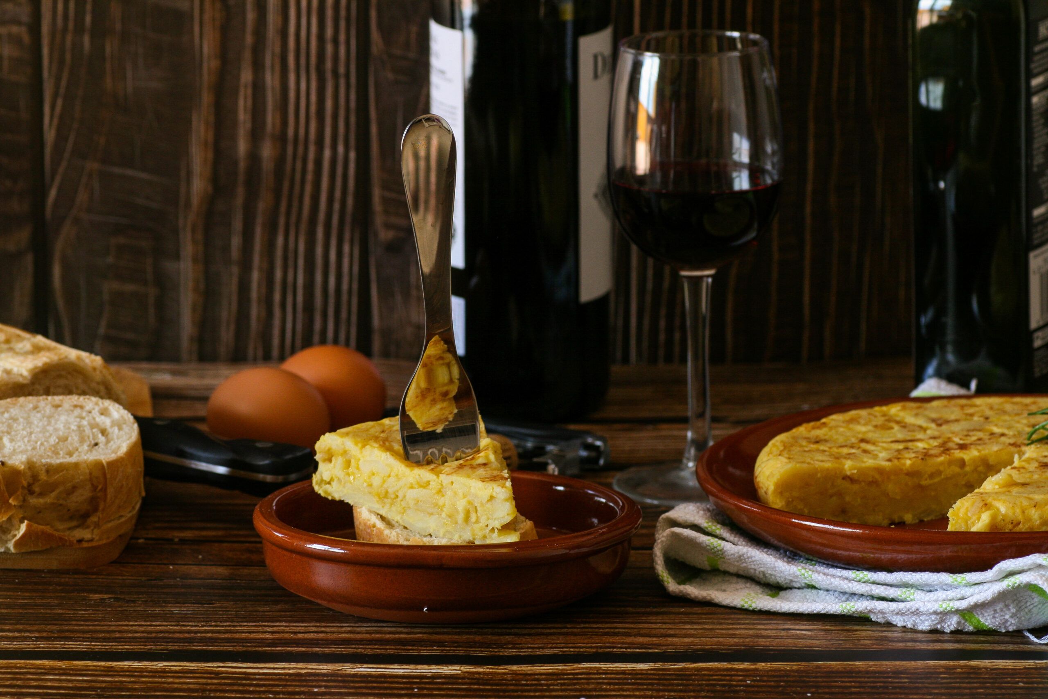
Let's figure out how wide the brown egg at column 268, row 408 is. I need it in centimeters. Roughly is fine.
4 cm

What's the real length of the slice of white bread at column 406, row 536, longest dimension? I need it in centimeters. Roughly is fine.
7 cm

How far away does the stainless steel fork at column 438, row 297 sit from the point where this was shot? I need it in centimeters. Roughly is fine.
66 cm

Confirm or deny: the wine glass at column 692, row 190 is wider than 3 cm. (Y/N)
Y

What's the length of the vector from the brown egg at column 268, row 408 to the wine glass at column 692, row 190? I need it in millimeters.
232 mm

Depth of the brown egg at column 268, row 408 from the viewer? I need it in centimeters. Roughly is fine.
85 cm

